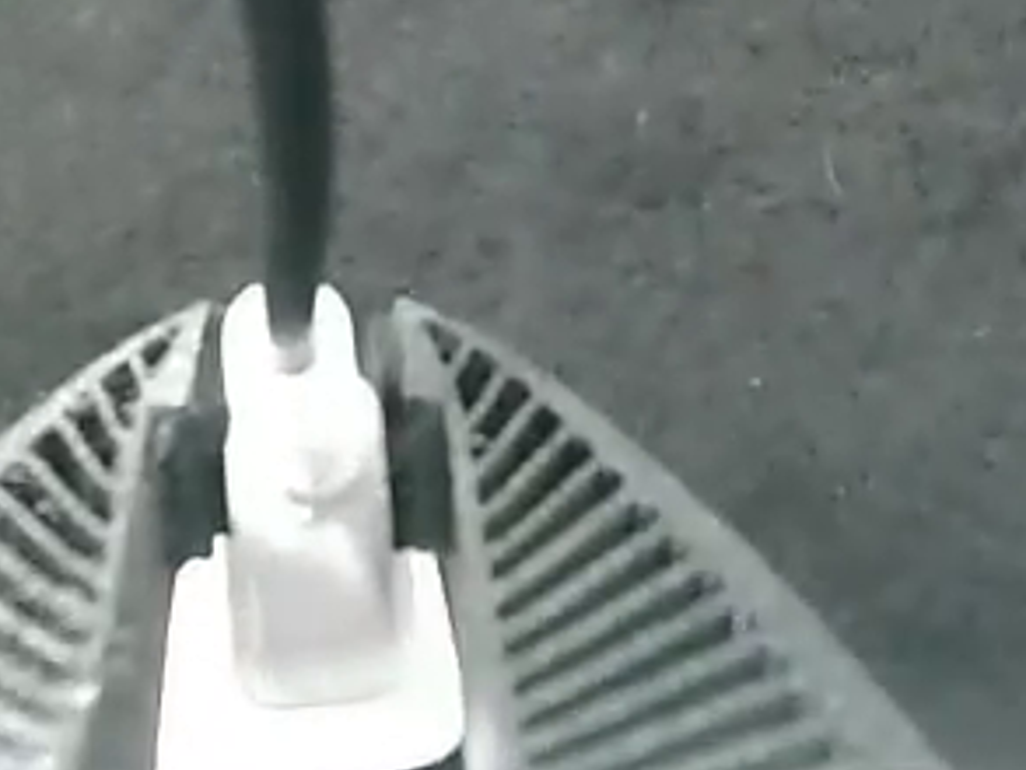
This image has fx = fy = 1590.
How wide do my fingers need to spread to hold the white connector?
Approx. 0.5 inches
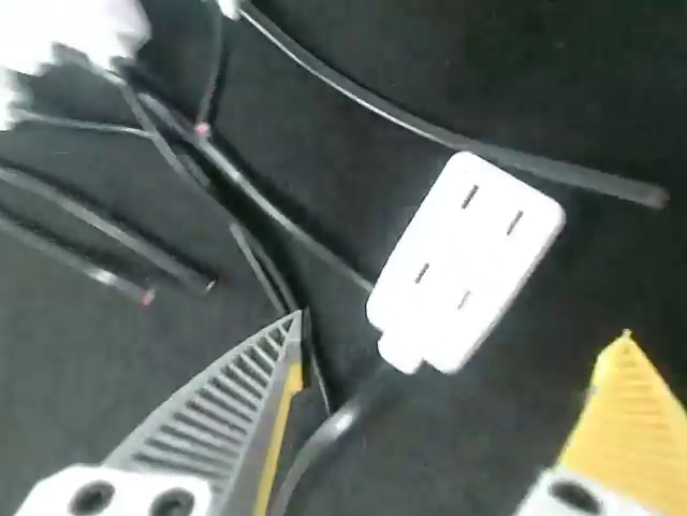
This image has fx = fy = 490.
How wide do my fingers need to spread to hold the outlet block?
Approx. 1.3 inches
